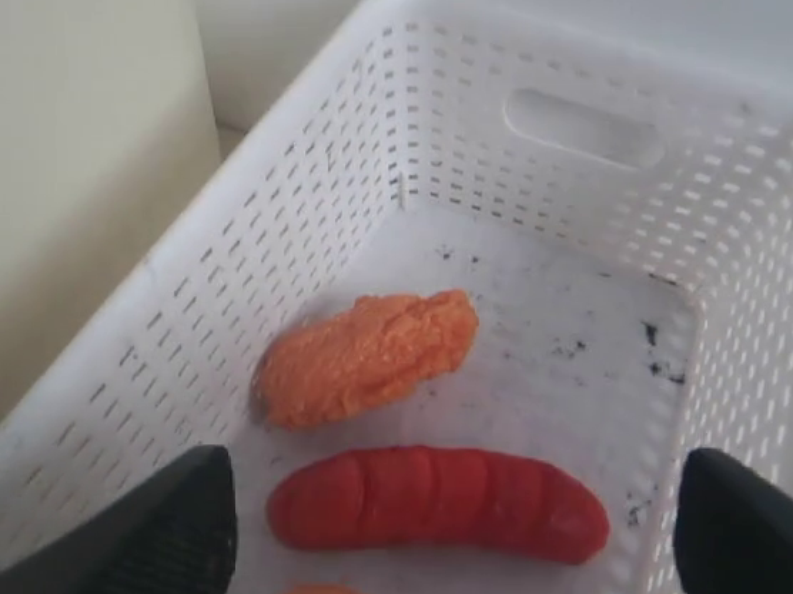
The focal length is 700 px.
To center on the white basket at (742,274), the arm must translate right.
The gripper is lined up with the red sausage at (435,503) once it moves 0.6 cm to the left and 4.2 cm down.
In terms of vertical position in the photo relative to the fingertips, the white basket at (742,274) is further up.
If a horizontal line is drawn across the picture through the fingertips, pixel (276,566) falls below it.
